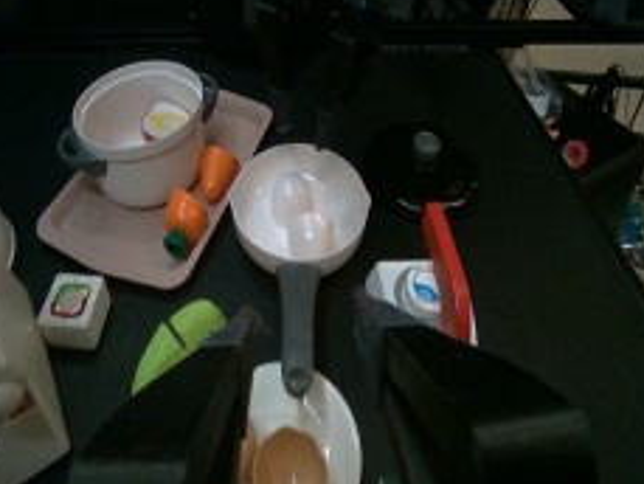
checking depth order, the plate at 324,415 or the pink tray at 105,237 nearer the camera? The plate is the nearer one.
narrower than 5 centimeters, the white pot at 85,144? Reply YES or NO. NO
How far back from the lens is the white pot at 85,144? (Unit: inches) About 14.9 inches.
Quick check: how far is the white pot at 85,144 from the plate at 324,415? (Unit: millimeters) roughly 265 millimeters
